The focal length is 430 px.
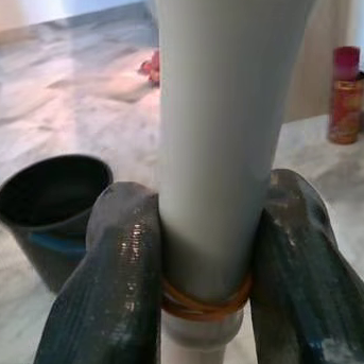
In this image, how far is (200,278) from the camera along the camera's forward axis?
8.4 cm

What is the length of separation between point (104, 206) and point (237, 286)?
1.26 inches

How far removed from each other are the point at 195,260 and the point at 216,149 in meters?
0.024

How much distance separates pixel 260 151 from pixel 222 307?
3.6 cm

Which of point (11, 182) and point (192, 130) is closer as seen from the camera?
point (192, 130)

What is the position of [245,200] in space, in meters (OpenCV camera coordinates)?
(0.011, 0.003, 0.076)

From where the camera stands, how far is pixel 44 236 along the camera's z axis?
0.922 m

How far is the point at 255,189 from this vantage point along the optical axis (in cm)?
7.7

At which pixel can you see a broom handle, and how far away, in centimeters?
(205, 139), 6.8 centimeters

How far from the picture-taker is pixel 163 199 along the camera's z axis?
0.262 ft

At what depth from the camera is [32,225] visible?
45.07 inches

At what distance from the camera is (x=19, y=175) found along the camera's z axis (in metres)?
1.089

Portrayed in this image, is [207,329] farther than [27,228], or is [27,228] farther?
[27,228]

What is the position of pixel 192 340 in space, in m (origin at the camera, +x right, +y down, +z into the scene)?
(0.002, 0.036, 0.099)

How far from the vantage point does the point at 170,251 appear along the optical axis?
0.083 m

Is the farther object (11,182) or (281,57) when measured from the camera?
(11,182)

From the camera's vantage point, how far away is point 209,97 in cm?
6.4
